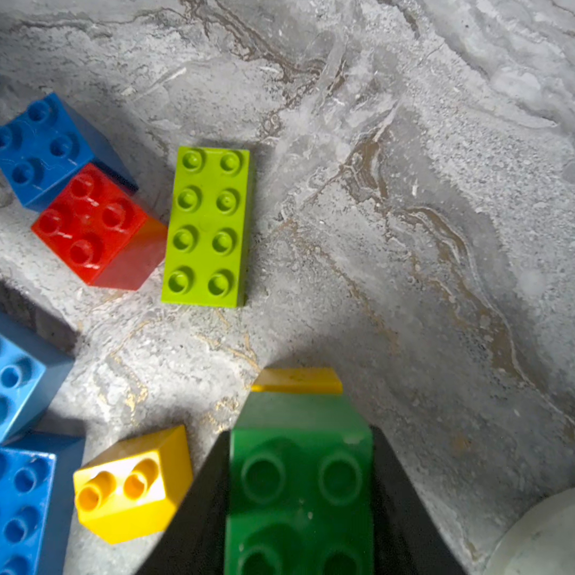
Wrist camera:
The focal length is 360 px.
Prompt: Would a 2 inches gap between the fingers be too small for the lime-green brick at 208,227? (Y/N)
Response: N

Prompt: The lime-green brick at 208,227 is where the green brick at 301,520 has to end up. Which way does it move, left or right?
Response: left

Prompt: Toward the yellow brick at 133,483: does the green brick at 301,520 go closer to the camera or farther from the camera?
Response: farther

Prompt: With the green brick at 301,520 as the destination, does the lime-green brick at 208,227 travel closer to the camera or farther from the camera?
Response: closer

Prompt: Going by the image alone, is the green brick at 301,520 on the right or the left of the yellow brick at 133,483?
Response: right

